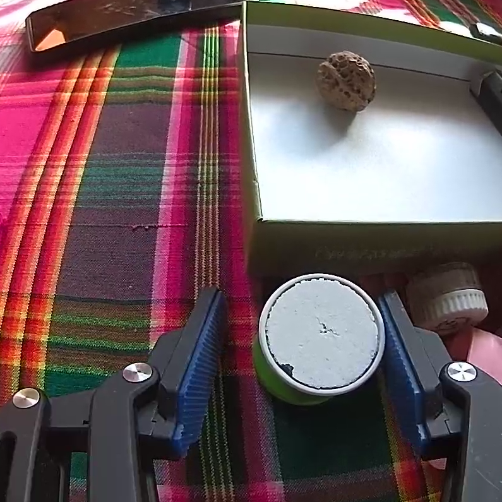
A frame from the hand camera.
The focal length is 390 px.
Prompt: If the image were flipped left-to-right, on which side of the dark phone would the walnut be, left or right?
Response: Left.

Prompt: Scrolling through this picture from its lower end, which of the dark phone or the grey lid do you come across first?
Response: The grey lid.

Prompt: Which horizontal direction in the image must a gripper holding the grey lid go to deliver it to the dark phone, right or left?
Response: Left.

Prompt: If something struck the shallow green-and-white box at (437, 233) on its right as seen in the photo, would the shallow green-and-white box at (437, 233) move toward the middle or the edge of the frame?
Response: The middle.

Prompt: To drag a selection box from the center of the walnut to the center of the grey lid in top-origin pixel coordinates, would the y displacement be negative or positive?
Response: Positive.

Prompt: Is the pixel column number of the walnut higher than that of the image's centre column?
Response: Yes.

